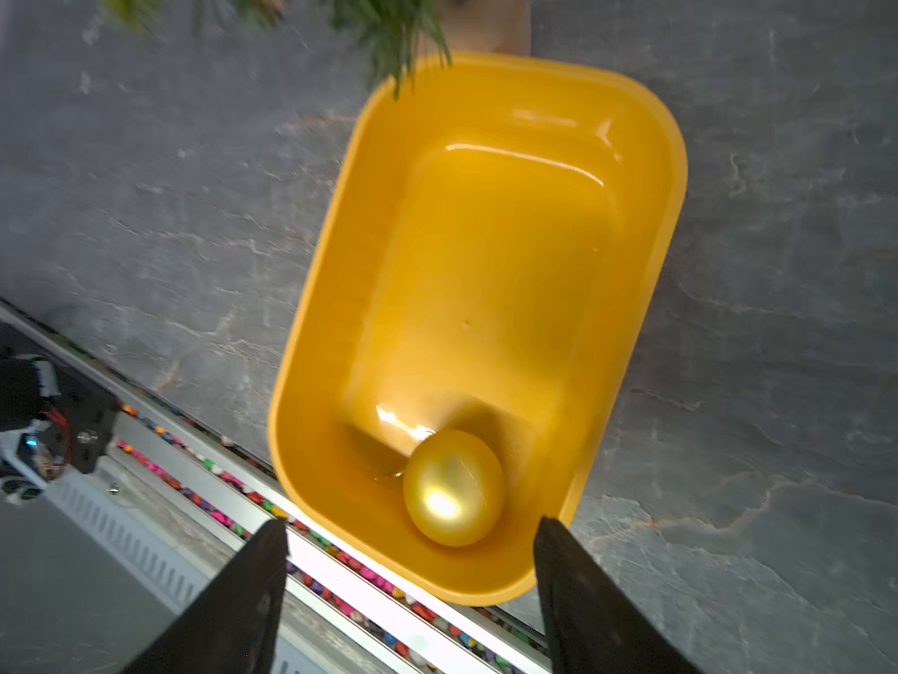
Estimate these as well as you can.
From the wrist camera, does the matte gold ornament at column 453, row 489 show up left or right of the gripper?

right

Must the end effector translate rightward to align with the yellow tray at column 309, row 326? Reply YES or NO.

NO

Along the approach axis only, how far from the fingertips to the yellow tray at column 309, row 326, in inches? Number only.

5.3

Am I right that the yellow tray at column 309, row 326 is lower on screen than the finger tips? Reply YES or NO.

NO

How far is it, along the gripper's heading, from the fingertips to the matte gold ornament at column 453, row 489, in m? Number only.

0.084

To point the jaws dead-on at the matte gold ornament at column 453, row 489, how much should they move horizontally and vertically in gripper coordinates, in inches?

right: 0.9 / down: 2.9

